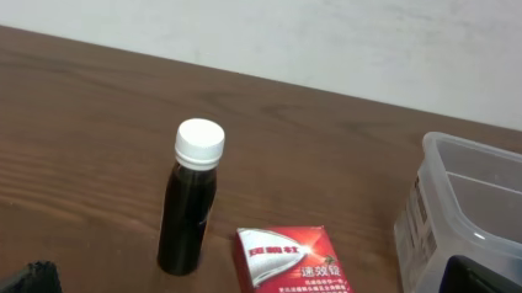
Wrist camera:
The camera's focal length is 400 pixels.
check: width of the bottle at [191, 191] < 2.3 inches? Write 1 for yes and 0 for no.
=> 1
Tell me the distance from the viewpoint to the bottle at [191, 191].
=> 9.8 inches.
